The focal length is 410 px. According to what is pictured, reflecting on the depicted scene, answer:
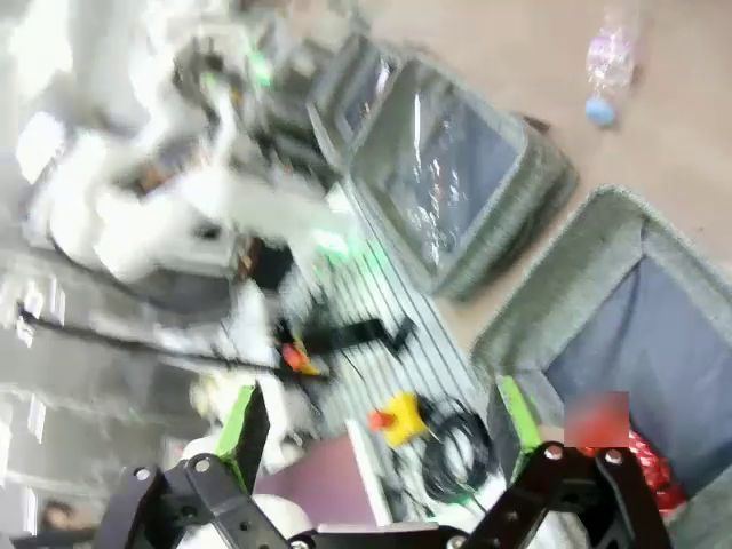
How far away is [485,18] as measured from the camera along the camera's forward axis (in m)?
0.577

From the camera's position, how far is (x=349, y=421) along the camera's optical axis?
0.890 metres

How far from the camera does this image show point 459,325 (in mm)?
517

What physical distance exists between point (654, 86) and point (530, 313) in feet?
0.961

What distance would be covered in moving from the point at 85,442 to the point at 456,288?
2605mm

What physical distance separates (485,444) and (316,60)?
2277 millimetres

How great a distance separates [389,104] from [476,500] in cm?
61.2

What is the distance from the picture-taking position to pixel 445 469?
0.621 metres

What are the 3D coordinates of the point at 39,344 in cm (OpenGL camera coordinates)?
(-205.4, -38.9, -200.4)

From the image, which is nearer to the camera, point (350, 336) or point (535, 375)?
point (535, 375)

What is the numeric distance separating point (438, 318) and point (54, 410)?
8.107 feet

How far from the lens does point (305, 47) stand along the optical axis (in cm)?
204.3

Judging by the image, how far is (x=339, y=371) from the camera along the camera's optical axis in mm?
968

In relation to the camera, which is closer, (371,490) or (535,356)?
(535,356)

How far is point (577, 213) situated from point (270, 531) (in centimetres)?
32.9

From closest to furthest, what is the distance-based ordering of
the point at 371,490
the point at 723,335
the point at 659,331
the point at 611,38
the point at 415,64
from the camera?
the point at 723,335 < the point at 659,331 < the point at 611,38 < the point at 415,64 < the point at 371,490

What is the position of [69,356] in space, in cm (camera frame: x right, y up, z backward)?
(-188.0, -46.4, -211.8)

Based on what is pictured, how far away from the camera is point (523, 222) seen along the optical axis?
0.419m

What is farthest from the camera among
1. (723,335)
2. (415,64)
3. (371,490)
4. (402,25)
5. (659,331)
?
(402,25)

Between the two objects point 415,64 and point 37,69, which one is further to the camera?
point 37,69

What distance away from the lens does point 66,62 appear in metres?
2.504

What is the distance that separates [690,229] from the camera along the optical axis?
29.7cm

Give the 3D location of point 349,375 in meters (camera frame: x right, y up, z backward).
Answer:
(-0.039, -0.212, -0.929)
